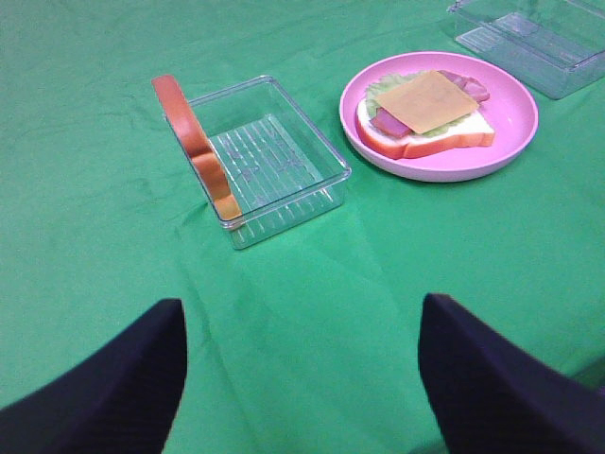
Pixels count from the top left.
[request] dist the sandwich at [421, 113] to the plate at [509, 109]?
[reply] 11.0 cm
[request] Please work out how wide the sandwich at [421, 113] is.
[reply] 13.7 cm
[request] Find the depth of the sandwich at [421, 113].
[reply] 50.2 cm
[request] Where along the depth axis is the plate at [509, 109], counting from the camera?
[reply] 53.0 cm
